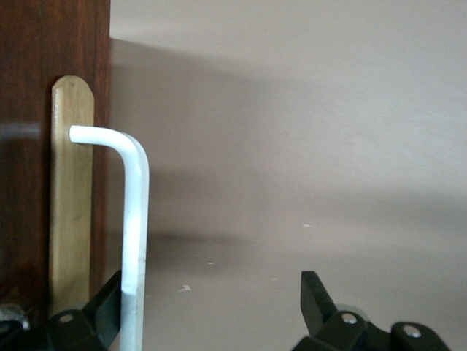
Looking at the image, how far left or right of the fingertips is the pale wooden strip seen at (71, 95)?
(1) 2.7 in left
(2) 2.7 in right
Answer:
1
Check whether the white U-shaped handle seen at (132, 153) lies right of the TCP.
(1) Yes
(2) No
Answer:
2
